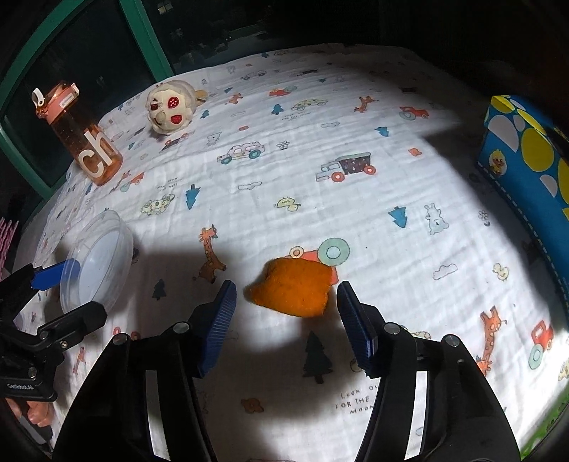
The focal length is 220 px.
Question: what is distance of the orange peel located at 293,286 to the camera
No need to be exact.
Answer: 12 centimetres.

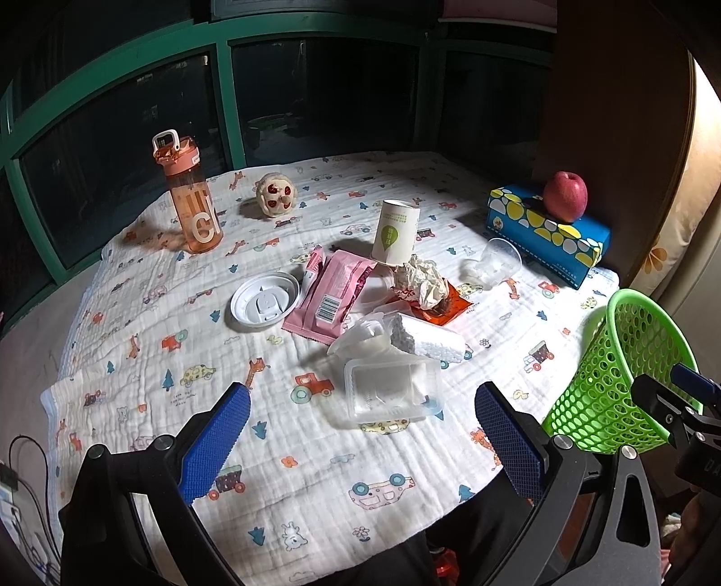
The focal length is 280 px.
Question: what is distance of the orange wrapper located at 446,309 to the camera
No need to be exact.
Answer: 32 centimetres.

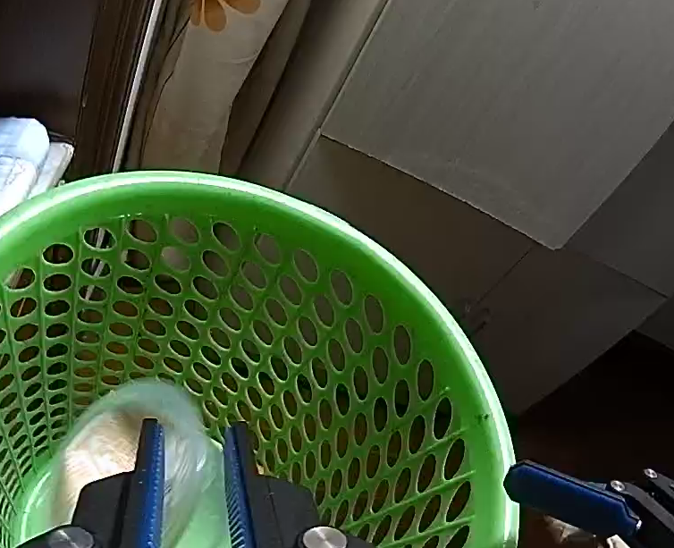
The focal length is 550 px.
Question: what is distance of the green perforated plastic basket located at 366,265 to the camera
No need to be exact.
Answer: 30 centimetres.

